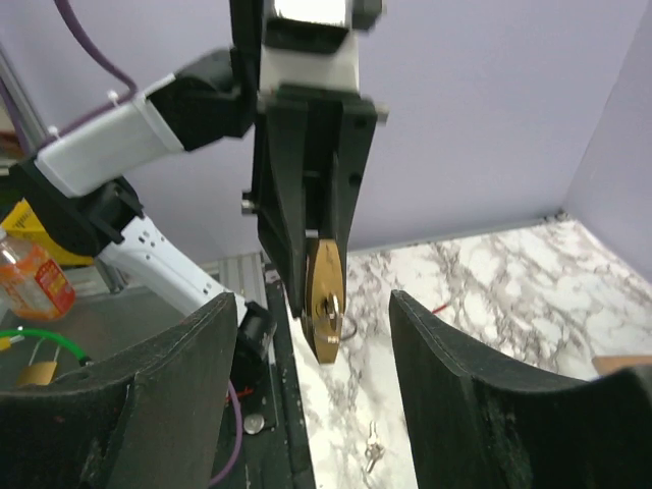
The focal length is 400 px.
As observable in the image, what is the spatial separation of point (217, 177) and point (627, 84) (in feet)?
2.645

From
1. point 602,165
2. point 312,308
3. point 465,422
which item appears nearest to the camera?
point 465,422

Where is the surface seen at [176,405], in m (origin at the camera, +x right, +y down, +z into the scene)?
(-0.033, 0.035, 0.087)

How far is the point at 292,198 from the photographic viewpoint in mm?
230

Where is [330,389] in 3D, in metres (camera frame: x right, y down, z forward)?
(0.003, 0.229, 0.641)

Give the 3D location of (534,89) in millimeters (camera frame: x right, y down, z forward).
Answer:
(394, -302, 759)

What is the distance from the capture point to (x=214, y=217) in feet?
2.604

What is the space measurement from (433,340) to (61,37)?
66.9 cm

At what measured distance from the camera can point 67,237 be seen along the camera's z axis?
44.8 cm

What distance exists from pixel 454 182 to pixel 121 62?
2.157 feet

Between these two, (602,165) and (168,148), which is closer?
(168,148)

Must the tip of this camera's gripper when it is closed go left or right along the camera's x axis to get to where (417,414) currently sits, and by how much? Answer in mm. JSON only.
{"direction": "right", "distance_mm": 28}

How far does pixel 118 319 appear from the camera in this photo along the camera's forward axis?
29.63 inches

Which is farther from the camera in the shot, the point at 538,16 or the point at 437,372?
the point at 538,16

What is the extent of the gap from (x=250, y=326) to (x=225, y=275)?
0.294 metres

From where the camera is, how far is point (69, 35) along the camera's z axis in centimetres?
54.2

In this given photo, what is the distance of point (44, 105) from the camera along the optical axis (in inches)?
23.24

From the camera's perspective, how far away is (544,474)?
0.156 ft

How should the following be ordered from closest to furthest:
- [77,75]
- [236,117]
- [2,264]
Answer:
1. [236,117]
2. [77,75]
3. [2,264]

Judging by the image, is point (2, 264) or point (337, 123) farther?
point (2, 264)

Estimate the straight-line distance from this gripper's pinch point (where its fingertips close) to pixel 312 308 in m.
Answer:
0.063

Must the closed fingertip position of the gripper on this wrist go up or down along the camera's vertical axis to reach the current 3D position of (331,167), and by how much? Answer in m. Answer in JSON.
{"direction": "up", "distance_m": 0.066}

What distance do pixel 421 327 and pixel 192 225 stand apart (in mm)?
755

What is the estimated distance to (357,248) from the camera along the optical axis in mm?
929

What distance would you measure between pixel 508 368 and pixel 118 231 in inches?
18.74

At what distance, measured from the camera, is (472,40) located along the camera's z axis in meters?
0.669

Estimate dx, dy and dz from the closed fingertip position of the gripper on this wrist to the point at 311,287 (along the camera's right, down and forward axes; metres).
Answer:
(-0.003, 0.002, 0.063)
